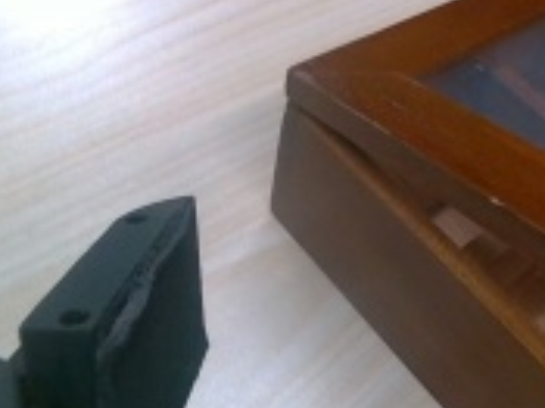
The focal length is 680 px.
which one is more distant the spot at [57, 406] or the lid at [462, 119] lid at [462, 119]
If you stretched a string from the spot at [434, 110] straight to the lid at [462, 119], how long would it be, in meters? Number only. 0.008
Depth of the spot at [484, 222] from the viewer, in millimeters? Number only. 156
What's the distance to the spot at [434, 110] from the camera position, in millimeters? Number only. 176
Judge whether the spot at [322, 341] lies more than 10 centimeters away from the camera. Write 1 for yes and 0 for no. 1
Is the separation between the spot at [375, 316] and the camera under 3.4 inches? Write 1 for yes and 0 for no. 0
